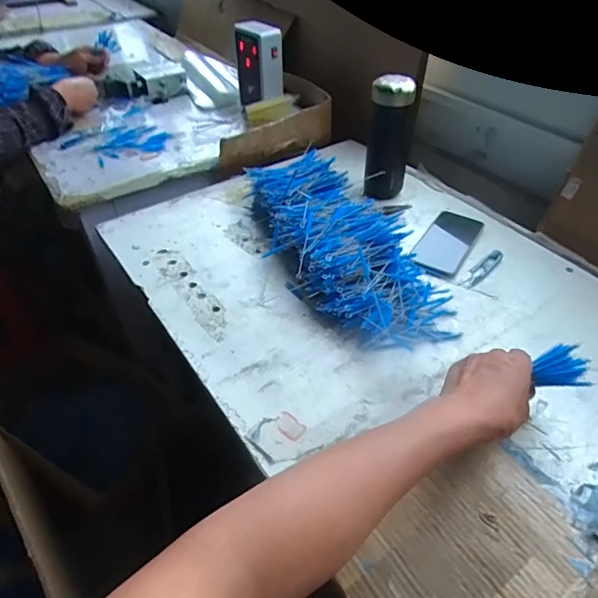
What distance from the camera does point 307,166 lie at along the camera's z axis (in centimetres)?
83.0

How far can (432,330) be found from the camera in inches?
24.62

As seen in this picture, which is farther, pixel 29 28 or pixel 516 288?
pixel 29 28

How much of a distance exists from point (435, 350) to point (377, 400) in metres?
0.115

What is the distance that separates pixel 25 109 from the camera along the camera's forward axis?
105.1 cm

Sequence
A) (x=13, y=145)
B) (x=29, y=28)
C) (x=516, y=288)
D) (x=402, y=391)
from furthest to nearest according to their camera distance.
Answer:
(x=29, y=28), (x=13, y=145), (x=516, y=288), (x=402, y=391)

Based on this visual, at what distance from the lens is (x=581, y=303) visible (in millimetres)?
676

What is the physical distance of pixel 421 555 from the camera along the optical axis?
0.427 m

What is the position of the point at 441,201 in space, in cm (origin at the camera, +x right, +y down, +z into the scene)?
(27.3, -18.8, 89.3)

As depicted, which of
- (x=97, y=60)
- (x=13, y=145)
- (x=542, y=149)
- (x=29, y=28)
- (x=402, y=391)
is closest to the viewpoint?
(x=402, y=391)

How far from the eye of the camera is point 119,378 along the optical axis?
3.445 feet

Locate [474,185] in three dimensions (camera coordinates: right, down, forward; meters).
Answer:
(0.394, -0.254, 1.043)

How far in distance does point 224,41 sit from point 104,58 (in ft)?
1.501

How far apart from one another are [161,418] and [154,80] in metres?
0.893

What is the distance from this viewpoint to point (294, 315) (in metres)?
0.661

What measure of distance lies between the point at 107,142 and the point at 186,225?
15.15 inches

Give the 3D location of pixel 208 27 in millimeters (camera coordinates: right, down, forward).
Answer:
(-327, -981, 1681)

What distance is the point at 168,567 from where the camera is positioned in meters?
0.253

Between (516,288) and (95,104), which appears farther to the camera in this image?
(95,104)

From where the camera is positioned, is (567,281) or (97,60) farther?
(97,60)

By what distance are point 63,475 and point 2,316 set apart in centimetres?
76.2

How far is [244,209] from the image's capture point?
89.5cm

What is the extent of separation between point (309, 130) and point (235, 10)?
32.13 inches
